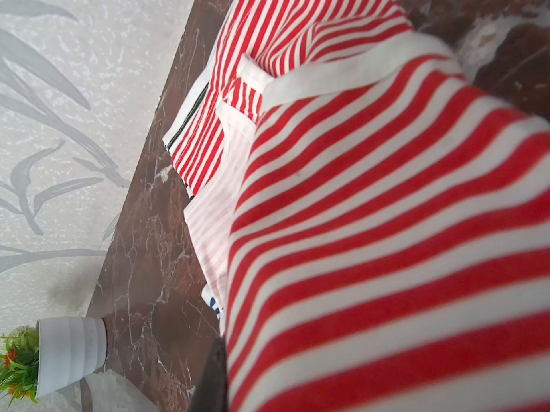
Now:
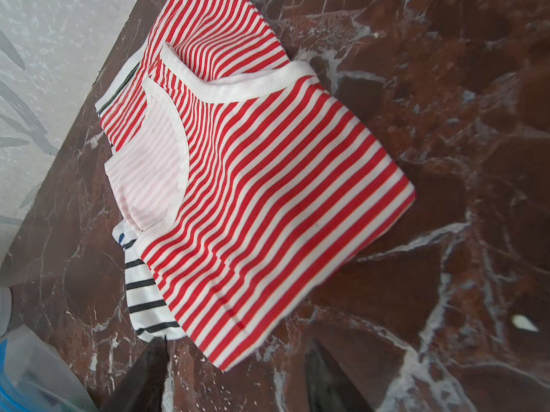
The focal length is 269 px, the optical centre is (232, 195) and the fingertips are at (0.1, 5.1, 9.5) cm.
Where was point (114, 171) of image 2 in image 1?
[193, 221]
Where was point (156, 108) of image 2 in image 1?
[237, 139]
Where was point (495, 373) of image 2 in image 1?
out of view
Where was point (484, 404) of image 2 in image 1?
out of view
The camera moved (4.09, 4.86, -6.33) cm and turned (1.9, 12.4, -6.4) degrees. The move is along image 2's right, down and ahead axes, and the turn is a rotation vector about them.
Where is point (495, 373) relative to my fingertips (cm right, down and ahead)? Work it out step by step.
In image 1: out of view, so can't triangulate
Estimated depth ~ 12.6 cm
Right of the camera ~ 12.4 cm
Down from the camera ~ 7.8 cm
Offset = (right, down, depth) - fingertips = (12.4, 7.8, 12.6) - (0.1, 5.1, 9.5) = (12.3, 2.7, 3.1) cm
If I closed now, would that point be between the fingertips? no
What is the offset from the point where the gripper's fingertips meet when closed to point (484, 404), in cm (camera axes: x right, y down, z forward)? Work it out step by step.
In image 1: out of view, so can't triangulate
Estimated depth ~ 12.7 cm
Right of the camera ~ 12.0 cm
Down from the camera ~ 9.2 cm
Offset = (right, down, depth) - fingertips = (12.0, 9.2, 12.7) - (0.1, 5.1, 9.5) = (11.9, 4.1, 3.2) cm
If I closed now, would that point be between the fingertips? no
